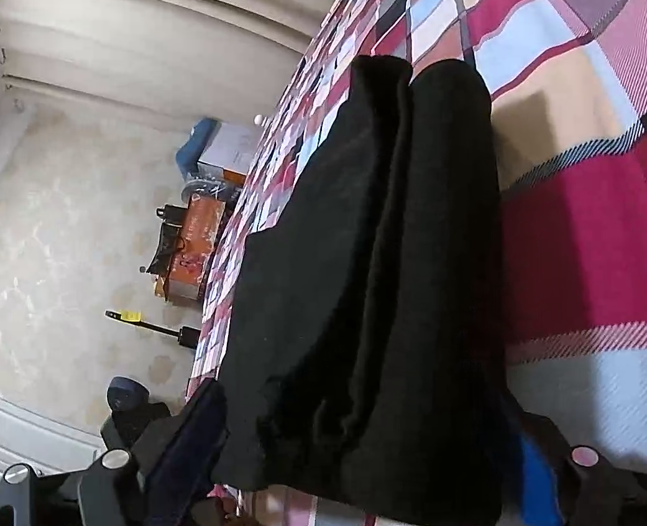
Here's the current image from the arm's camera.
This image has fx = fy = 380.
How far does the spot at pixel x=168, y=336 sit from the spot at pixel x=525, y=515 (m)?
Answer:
I get 2.279 meters.
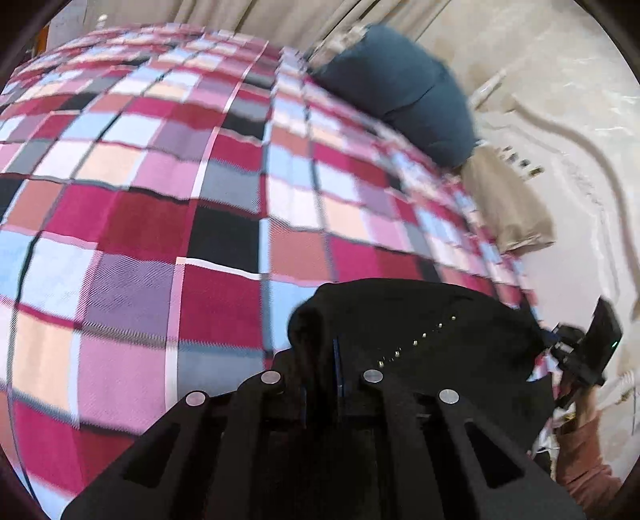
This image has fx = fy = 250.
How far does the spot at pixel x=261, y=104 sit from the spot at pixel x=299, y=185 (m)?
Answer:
I get 0.189 meters.
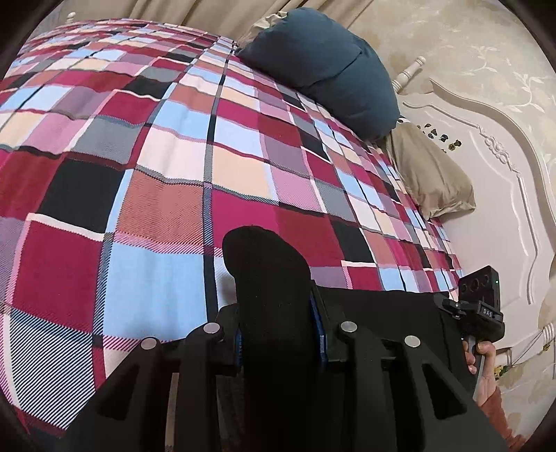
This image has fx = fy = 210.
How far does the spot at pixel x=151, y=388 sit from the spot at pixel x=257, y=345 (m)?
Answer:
I get 0.046 meters.
